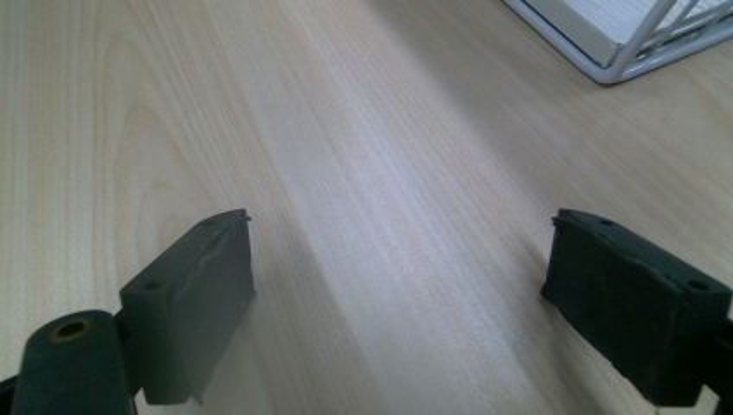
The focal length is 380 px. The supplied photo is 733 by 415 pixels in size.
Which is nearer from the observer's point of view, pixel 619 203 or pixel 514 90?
pixel 619 203

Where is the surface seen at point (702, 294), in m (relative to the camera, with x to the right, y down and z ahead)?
(0.058, 0.015, 0.064)

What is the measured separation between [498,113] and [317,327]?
126mm

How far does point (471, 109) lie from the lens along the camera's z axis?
0.18m

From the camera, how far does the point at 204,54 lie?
0.612 feet

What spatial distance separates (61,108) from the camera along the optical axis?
16.7cm

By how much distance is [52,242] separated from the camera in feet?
0.44

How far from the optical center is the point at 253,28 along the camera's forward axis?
19.8 cm

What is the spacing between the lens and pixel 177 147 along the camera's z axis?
0.16 meters

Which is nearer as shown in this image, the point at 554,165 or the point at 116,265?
the point at 116,265

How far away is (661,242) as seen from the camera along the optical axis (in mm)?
145

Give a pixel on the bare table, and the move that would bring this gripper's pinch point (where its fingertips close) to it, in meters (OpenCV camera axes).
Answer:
[362,156], offset (-0.010, -0.028, 0.047)

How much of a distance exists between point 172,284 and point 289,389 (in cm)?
6.7

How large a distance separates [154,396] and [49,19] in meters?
0.22

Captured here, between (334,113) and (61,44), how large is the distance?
0.14m

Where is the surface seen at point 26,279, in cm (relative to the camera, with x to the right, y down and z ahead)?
(-11.7, 2.5, 12.9)

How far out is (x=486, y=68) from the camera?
0.19 metres
